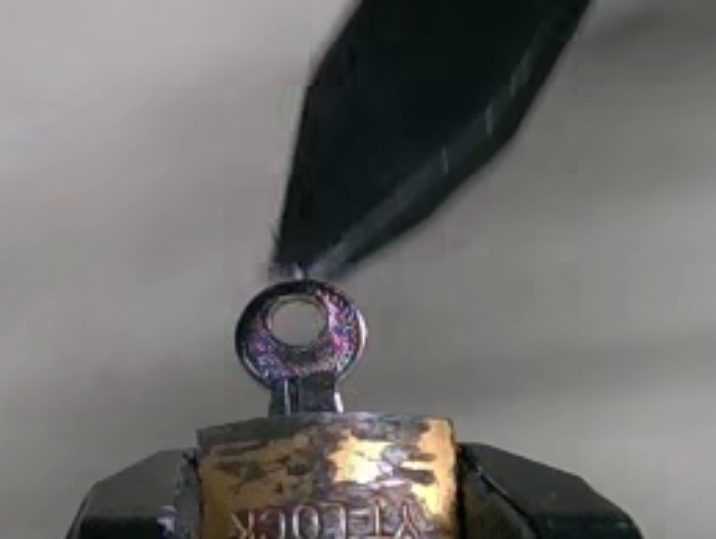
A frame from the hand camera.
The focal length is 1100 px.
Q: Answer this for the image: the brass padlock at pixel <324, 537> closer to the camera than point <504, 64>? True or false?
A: true
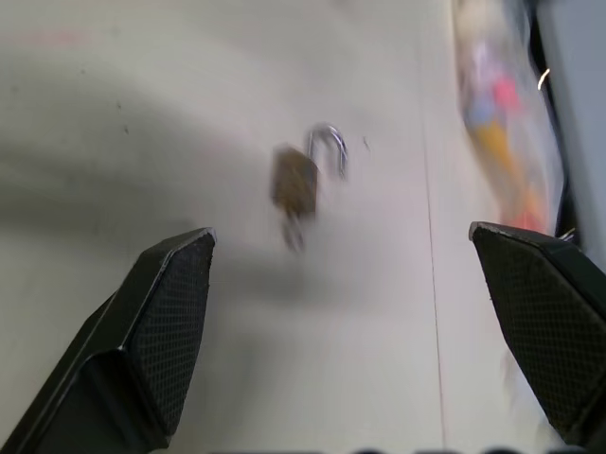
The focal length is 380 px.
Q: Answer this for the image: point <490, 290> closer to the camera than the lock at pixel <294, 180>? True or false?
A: true
